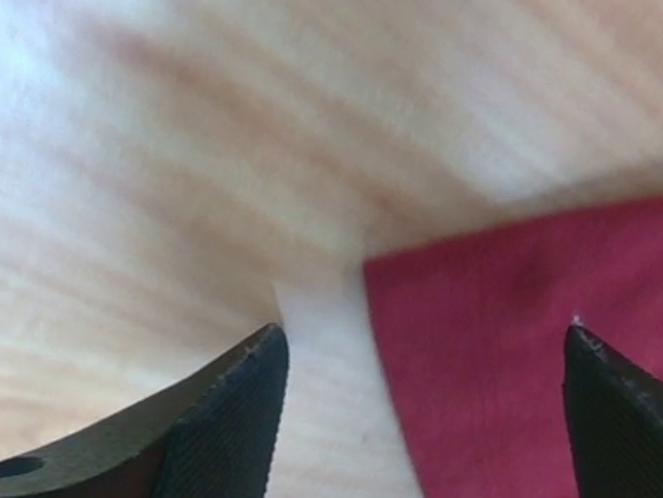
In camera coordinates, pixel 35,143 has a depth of 13 cm.
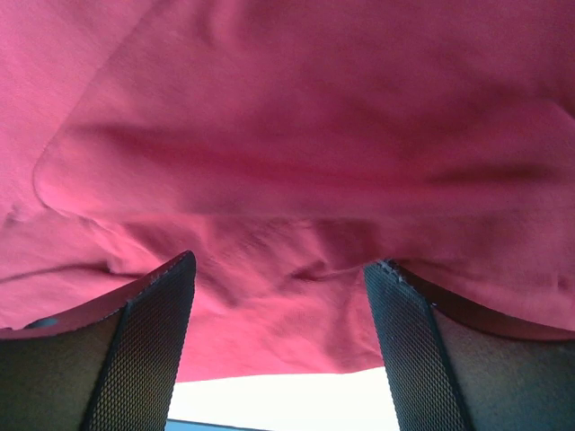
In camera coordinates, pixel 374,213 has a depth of 13 cm.
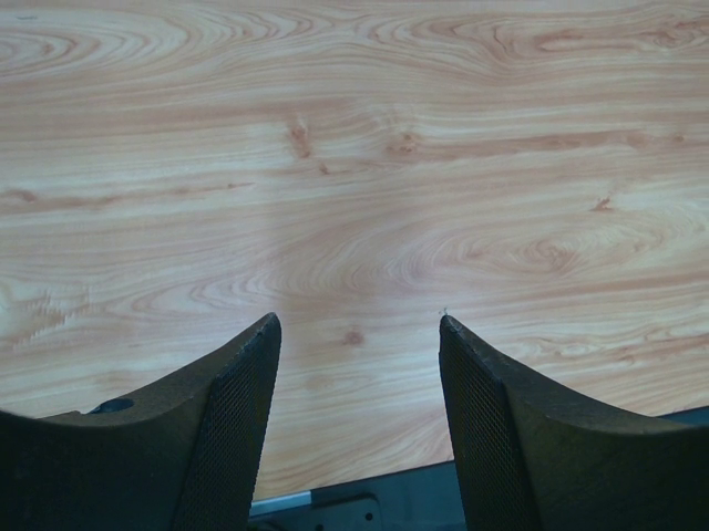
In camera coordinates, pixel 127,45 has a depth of 34 cm.
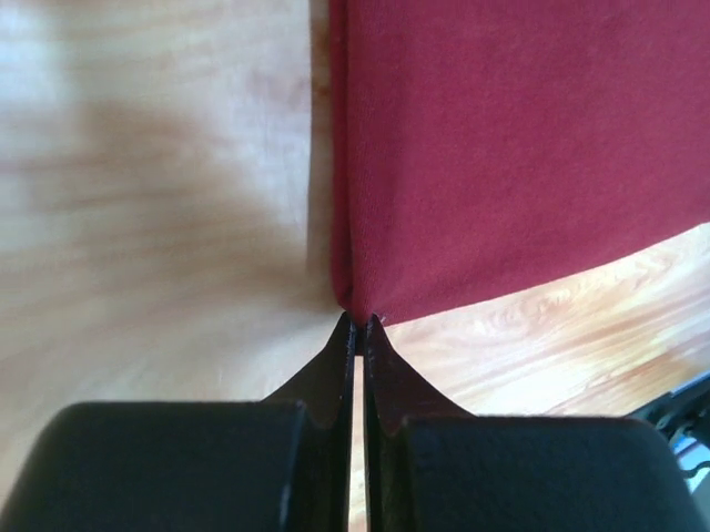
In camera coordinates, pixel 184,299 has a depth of 12 cm.
